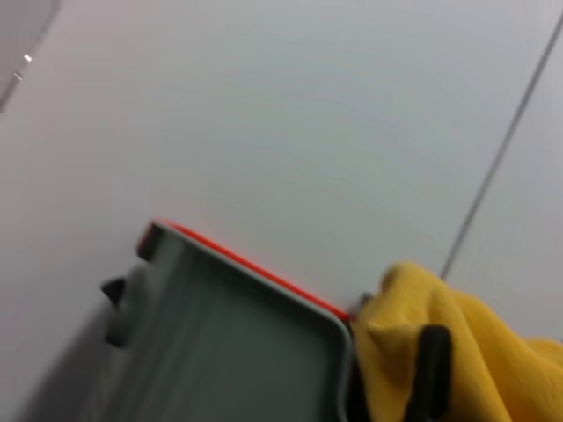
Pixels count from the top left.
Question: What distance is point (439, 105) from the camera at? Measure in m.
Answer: Approximately 0.424 meters

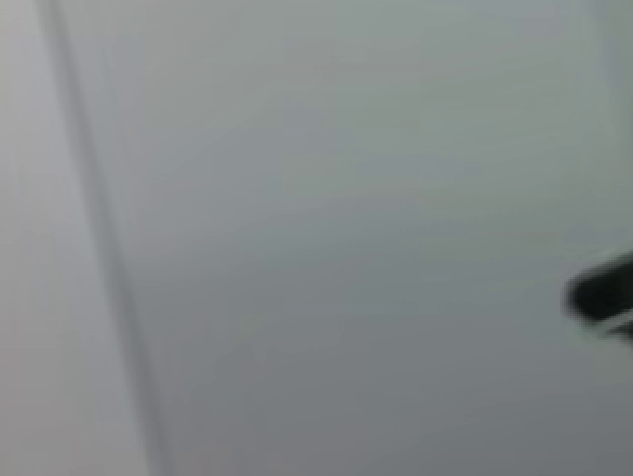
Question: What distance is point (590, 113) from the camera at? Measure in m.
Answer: Approximately 0.927 meters

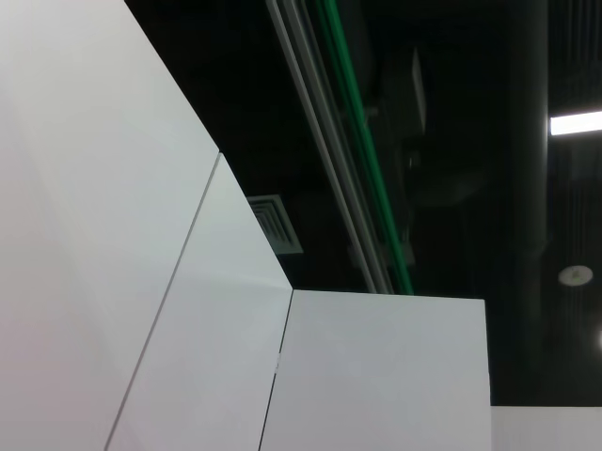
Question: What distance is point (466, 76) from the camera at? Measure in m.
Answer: Approximately 2.725 meters

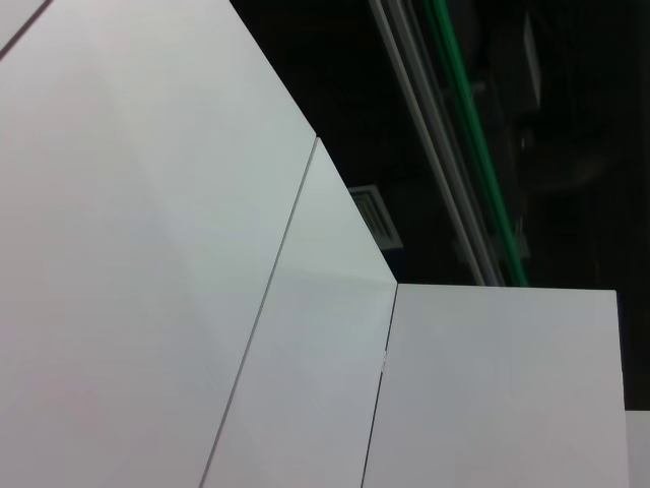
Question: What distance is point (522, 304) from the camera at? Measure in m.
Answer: Approximately 1.194 meters

